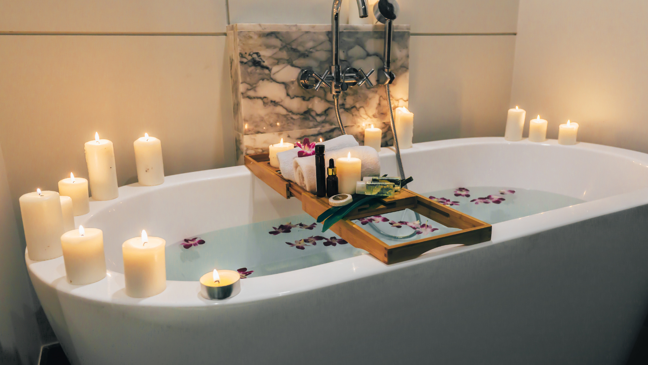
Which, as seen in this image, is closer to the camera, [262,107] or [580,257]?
[580,257]

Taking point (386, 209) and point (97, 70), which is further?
point (97, 70)

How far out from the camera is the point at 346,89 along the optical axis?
1770 millimetres

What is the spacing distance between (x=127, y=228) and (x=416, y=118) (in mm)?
1396

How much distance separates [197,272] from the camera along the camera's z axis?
1.35m

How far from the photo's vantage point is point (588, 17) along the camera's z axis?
1.97 meters

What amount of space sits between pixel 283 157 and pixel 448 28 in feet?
3.93

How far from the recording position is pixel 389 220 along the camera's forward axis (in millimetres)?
1652

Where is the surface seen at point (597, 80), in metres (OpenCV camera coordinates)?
(1.24, -0.46, 1.99)

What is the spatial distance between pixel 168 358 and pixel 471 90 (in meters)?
1.96

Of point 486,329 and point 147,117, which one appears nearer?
point 486,329

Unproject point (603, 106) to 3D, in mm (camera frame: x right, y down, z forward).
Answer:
(1261, -343, 1987)

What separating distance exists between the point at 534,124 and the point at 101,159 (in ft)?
5.85

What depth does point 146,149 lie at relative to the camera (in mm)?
1460

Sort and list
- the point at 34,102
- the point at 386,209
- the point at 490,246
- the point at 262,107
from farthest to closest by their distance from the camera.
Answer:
1. the point at 262,107
2. the point at 34,102
3. the point at 386,209
4. the point at 490,246

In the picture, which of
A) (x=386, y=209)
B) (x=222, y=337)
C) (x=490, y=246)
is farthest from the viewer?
(x=386, y=209)

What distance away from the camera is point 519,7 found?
2.27 meters

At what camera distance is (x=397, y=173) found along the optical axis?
1.88 m

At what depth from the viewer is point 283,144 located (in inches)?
63.9

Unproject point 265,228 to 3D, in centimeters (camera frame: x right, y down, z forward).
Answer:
(-22, 17, 165)

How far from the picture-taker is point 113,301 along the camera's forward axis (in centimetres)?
82

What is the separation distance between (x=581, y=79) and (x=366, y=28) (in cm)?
106

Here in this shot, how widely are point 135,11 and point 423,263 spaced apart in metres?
1.29
